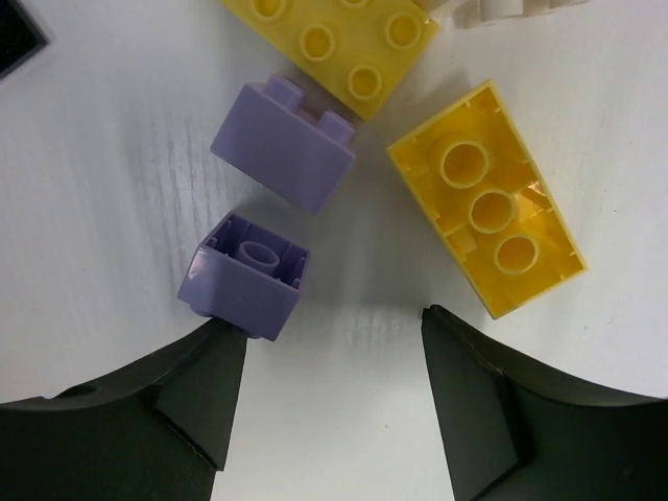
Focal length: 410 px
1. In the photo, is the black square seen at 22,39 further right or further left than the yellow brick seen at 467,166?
Left
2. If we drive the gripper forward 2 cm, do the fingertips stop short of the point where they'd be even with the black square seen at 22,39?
Yes
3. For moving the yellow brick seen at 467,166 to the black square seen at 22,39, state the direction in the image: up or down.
Up
